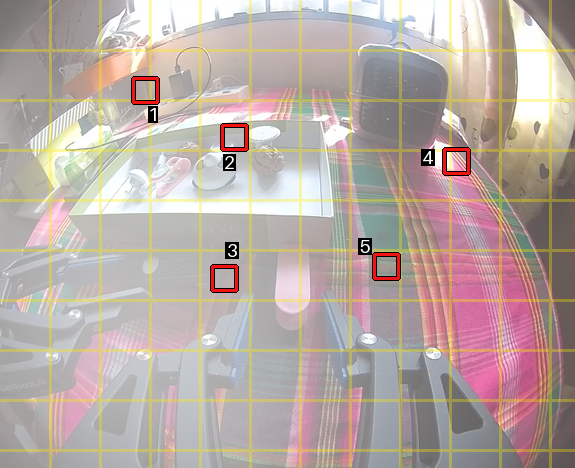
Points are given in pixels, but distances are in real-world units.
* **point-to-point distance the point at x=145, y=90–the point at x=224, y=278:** 27.0 inches
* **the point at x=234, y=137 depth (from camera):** 8.9 inches
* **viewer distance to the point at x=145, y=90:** 17.6 inches
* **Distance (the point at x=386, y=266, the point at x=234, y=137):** 8.0 inches
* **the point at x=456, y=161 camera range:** 9.4 inches
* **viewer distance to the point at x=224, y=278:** 5.5 inches
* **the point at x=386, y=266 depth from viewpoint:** 5.5 inches
